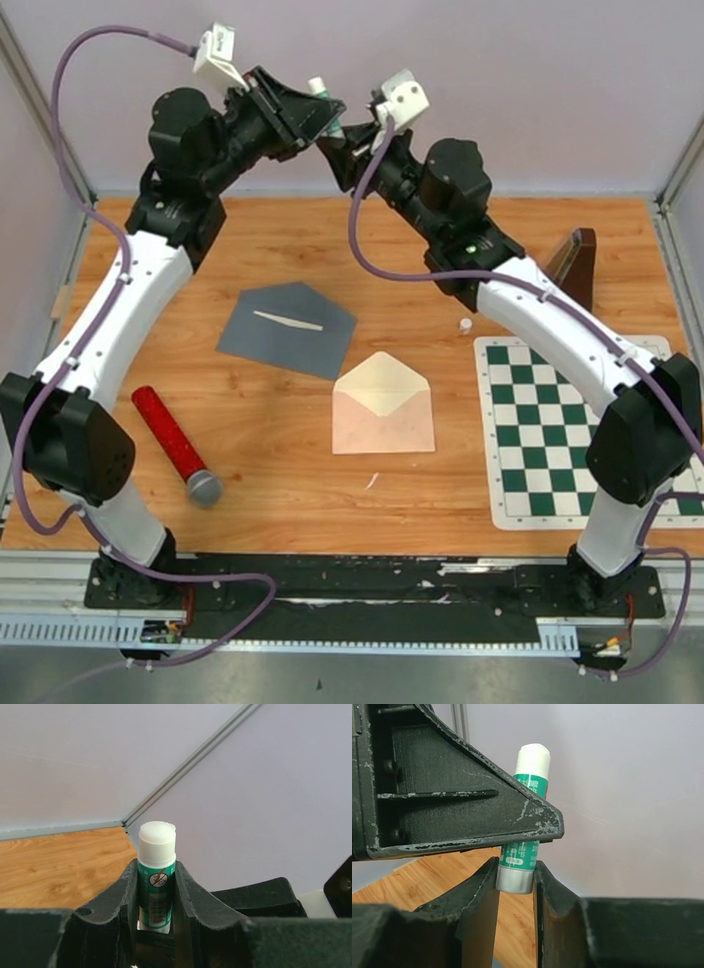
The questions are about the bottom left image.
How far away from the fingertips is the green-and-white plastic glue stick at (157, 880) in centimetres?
3.2
